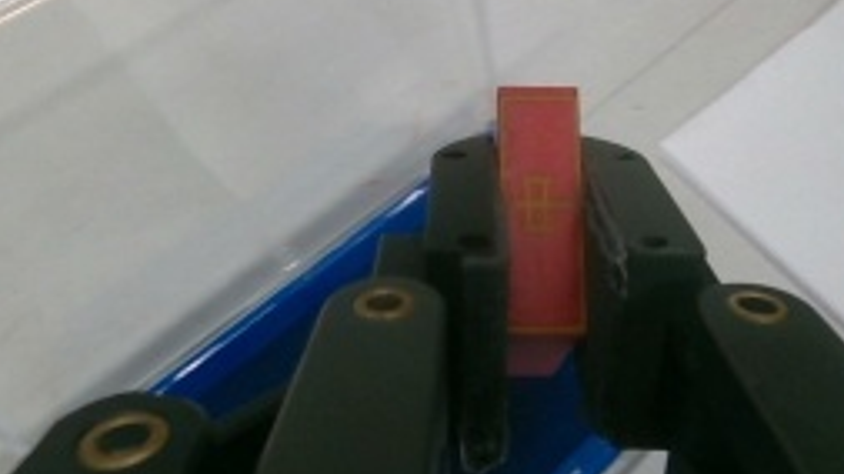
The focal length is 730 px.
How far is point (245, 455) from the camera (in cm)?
7.2
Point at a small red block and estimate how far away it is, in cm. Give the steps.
Location: (542, 225)
Edges: (537, 87), (545, 374)
Apparent size = √((545 - 537)² + (374 - 87)²) = 287 px
True size ≈ 4.4 cm
Depth = focal length · true size / apparent size = 730 · 4.4 / 287 = 11.2 cm
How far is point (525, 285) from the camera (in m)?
0.103
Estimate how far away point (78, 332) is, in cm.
17.8
